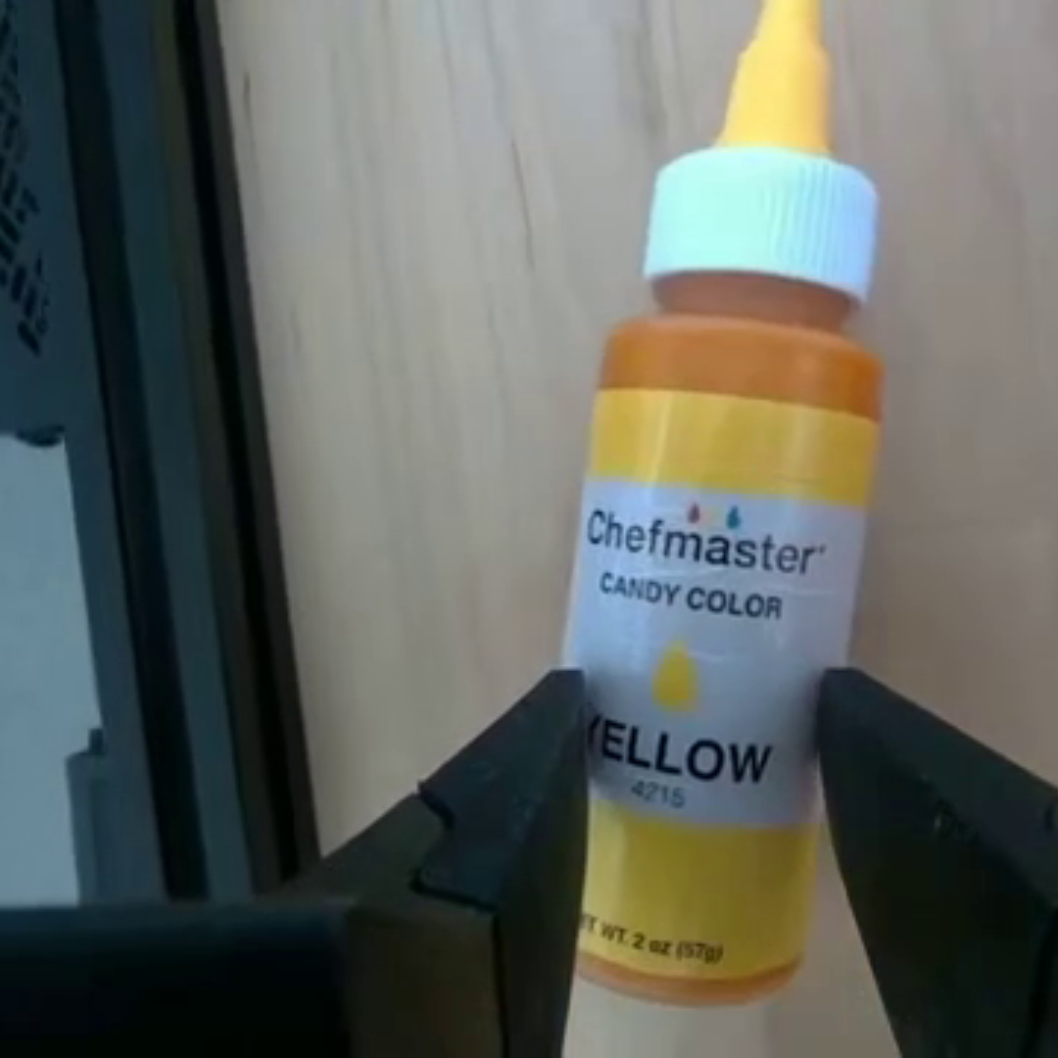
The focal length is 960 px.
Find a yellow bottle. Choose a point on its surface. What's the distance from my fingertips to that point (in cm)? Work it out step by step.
Where the fingertips would meet: at (701, 704), depth ≈ 11.0 cm
Yellow bottle: at (724, 603), depth ≈ 9.2 cm
Forward = object depth - fingertip depth = 9.2 - 11.0 = -1.8 cm
Right of the fingertips ≈ 0.1 cm
Down from the fingertips ≈ -1.3 cm
Distance = √(forward² + right² + down²) = √((-1.8)² + 0.1² + (-1.3)²) = 2.2 cm
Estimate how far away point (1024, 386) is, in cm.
11.1
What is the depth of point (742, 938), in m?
0.096
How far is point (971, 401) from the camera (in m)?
0.111
